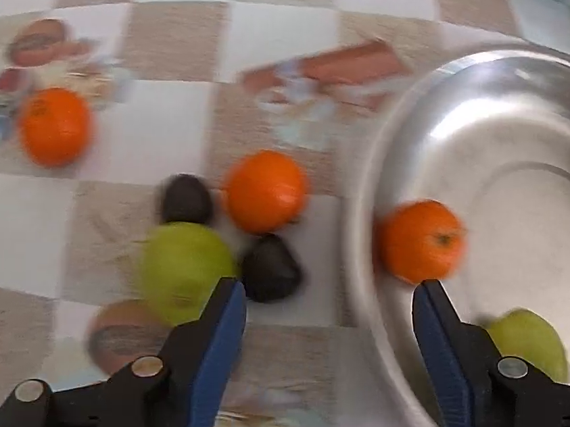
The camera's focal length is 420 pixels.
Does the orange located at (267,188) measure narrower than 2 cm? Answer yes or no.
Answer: no
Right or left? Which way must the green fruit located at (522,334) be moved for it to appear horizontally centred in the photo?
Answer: left
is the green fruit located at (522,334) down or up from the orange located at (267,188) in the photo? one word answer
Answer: down
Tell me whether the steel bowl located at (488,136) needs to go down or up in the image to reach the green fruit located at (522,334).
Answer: down
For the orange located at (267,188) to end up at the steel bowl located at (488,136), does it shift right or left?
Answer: right
